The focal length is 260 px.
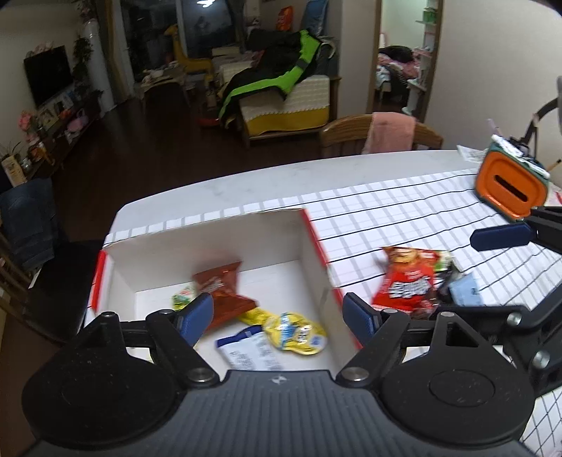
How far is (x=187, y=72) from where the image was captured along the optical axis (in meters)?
3.568

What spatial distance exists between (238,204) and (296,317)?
0.859ft

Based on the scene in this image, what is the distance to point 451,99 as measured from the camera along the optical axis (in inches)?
34.88

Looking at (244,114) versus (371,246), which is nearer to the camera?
(371,246)

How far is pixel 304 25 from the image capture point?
69.15 inches

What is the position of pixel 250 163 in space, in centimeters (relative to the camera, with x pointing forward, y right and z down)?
(187.3, -20.2, -51.6)

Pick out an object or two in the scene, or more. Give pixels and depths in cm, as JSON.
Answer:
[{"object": "dark grid", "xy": [404, 207], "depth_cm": 48.7}, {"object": "brown-red snack packet", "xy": [225, 295], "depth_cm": 31.0}, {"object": "red snack bag", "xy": [407, 281], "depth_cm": 33.3}, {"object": "yellow packet", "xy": [295, 332], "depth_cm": 31.6}, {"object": "open cardboard box", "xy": [218, 242], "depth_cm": 34.4}, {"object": "small green-and-white wrapper", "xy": [183, 294], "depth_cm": 35.5}]

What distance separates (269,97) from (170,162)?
37.49 inches

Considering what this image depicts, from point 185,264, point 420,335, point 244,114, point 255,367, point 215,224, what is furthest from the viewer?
point 244,114

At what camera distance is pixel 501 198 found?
444mm

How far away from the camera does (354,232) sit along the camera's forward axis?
1.461ft

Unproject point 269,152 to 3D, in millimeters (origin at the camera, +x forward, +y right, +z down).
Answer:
(1966, -67, -634)

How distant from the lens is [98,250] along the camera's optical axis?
836 millimetres

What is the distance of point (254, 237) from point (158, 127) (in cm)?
282.0

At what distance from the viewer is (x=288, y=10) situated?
2.141m

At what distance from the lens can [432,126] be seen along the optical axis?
42.57 inches

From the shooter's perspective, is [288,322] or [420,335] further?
[288,322]

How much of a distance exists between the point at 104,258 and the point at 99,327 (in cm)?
27.2
